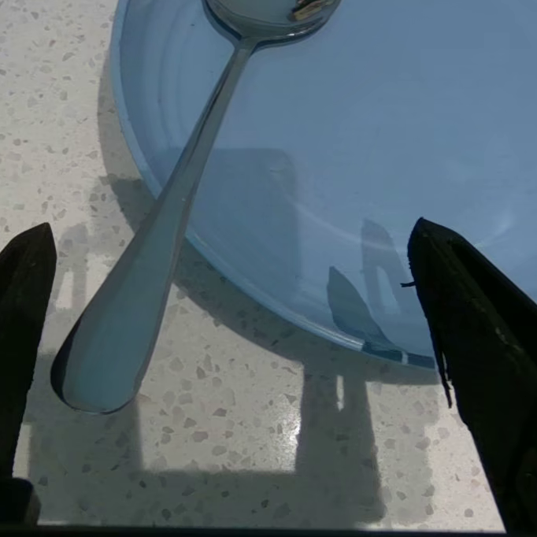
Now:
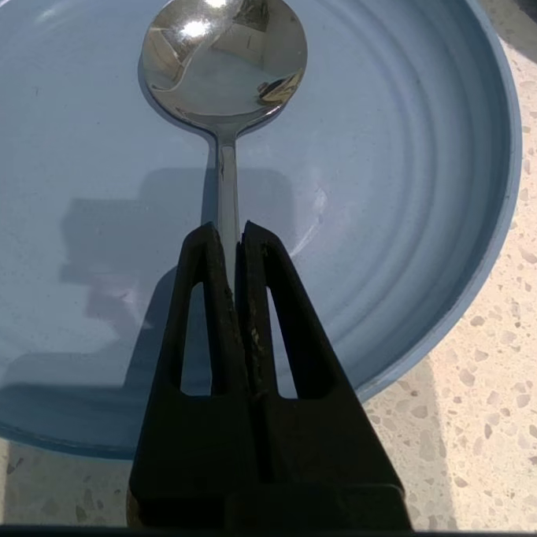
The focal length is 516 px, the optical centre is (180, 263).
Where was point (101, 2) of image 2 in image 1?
out of view
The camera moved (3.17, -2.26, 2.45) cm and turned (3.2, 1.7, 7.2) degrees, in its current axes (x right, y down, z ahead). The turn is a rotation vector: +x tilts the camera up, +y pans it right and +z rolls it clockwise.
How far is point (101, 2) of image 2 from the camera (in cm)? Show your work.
Same point in image 1: out of view, so can't triangulate
Depth ≈ 18.2 cm
